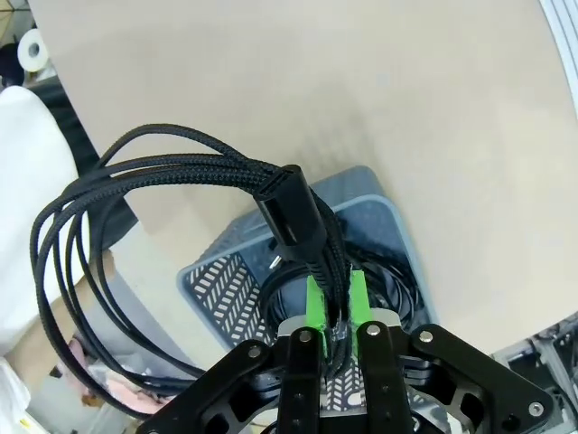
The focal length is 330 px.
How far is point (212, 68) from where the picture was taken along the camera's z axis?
33.4 centimetres

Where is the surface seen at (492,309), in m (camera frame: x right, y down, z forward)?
(0.301, 0.130, 0.412)

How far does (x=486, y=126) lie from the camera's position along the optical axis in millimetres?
314

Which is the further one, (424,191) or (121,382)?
(121,382)

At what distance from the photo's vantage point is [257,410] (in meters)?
0.100

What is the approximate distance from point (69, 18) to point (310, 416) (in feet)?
1.706

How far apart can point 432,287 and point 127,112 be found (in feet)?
1.518

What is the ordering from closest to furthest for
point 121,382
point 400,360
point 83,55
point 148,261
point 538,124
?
1. point 400,360
2. point 538,124
3. point 83,55
4. point 148,261
5. point 121,382

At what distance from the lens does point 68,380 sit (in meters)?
2.042

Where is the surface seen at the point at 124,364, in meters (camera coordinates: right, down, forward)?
(-1.201, 1.031, 2.006)

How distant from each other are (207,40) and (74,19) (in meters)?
0.220

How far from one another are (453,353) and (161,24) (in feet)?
1.347

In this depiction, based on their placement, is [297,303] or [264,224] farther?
[297,303]

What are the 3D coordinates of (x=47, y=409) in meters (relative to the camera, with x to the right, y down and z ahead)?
(-2.399, 1.845, 2.194)

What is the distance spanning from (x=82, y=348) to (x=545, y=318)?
286.4cm

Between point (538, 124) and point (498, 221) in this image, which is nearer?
point (538, 124)

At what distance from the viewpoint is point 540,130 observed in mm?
301

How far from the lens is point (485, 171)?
0.336 meters

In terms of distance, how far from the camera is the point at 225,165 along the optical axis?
0.354ft

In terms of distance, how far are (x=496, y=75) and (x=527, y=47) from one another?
61 millimetres

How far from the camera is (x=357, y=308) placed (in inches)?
4.77

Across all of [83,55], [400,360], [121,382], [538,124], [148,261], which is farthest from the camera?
[121,382]

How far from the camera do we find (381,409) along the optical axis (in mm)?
72
